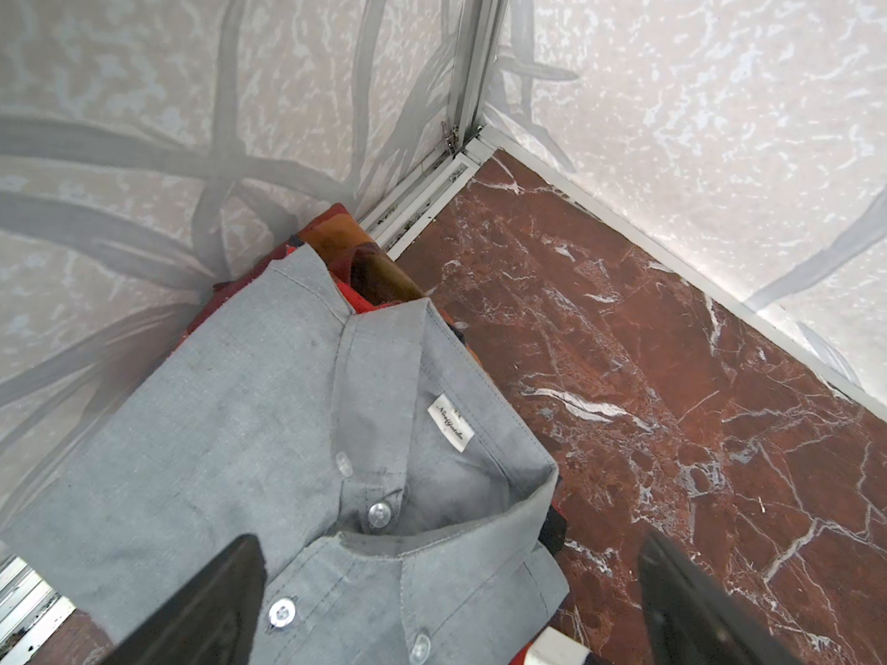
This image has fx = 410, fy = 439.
Q1. From the jaws, how far left or right is the gray shirt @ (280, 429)?
A) left: 9 cm
B) right: 9 cm
A1. A)

Q2. From the jaws, how far left or right is the button @ (284, 606)?
A) left: 8 cm
B) right: 8 cm
A2. A)

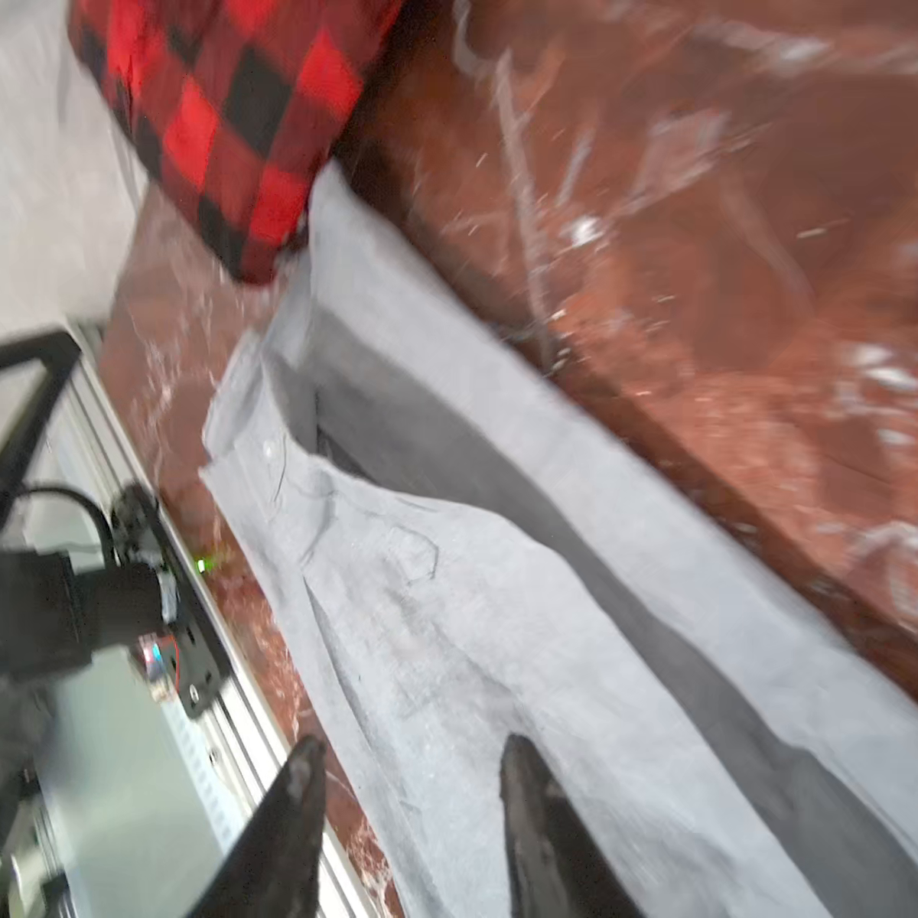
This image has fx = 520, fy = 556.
Q3. From the jaws, how far left or right is the plaid shirt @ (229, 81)?
A) left: 8 cm
B) right: 8 cm
A3. A)

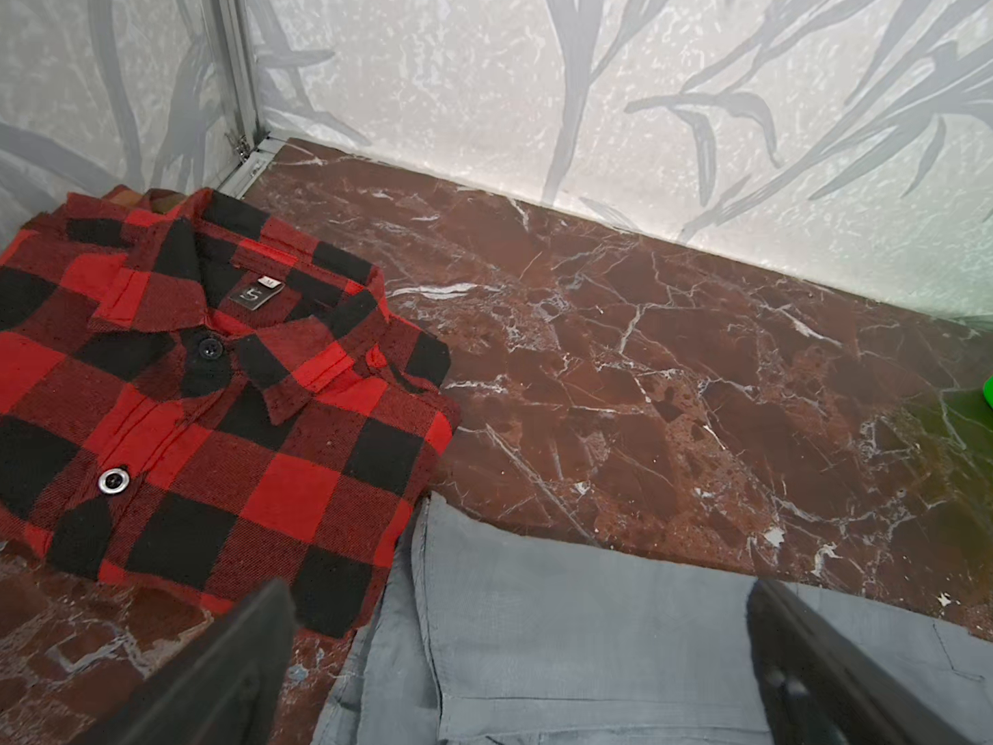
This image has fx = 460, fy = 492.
Q4. From the jaws, how far left or right is the button @ (115, 477)?
A) left: 20 cm
B) right: 20 cm
A4. A)

